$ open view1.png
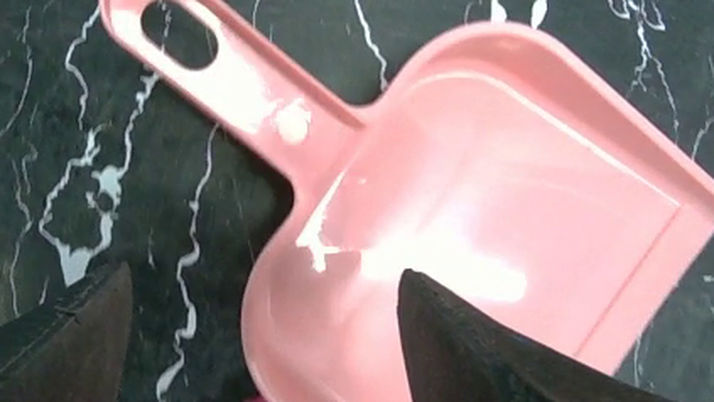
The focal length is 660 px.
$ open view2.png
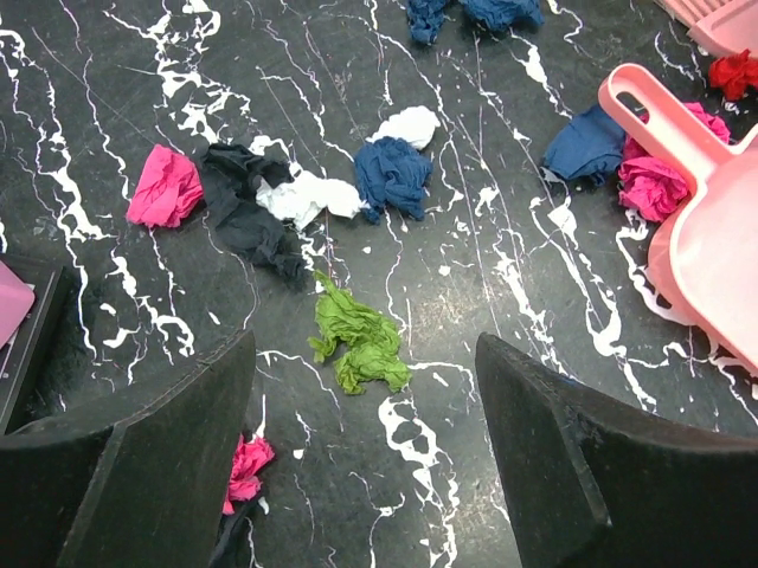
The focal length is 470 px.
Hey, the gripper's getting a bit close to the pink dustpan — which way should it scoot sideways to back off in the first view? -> Left.
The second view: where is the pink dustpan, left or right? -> Right.
